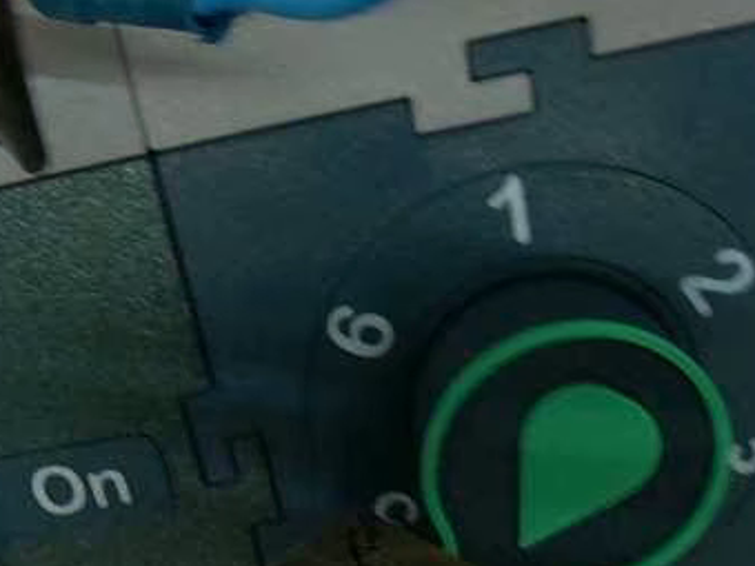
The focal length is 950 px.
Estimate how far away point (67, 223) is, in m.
0.137
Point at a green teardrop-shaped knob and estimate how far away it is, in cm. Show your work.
Location: (582, 469)
Edge pixels: (520, 480), (651, 415)
Apparent size = sqrt((651 - 520)**2 + (480 - 415)**2) = 146 px
Real size ~ 1.9 cm
Distance from the camera = focal length * real size / apparent size = 950 * 1.9 / 146 = 12.4 cm
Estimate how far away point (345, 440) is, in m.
0.148
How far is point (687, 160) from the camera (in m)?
0.129
